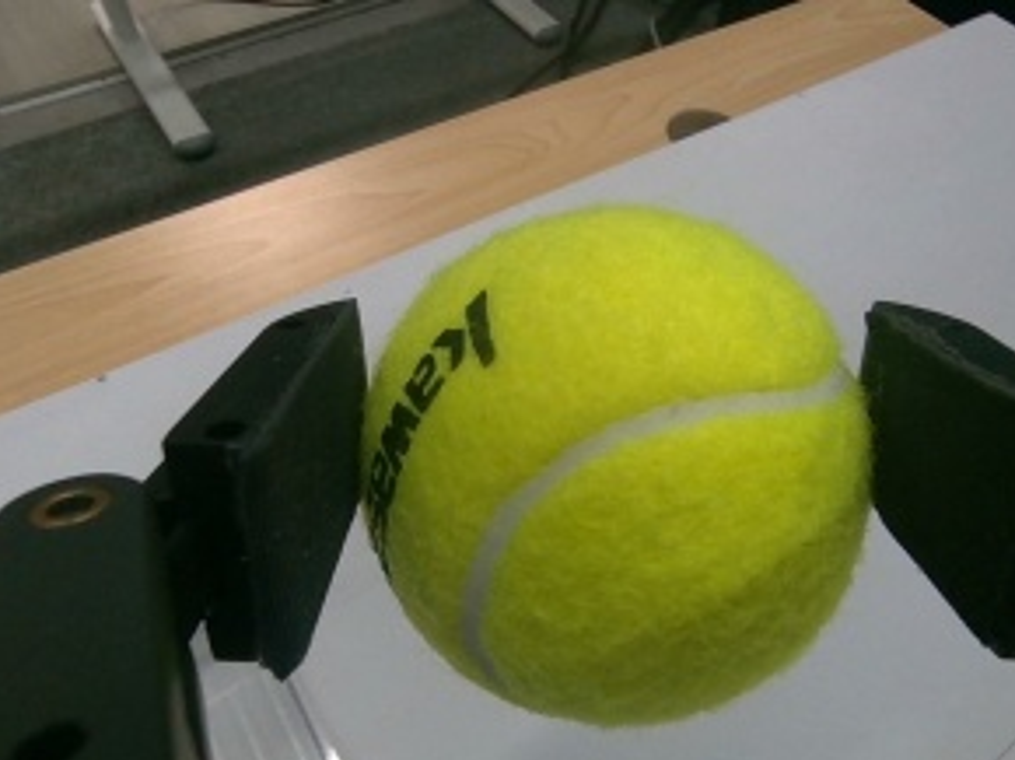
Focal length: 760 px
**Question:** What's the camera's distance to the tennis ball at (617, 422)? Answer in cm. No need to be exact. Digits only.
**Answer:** 7

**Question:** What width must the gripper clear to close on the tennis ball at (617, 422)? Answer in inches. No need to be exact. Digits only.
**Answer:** 2

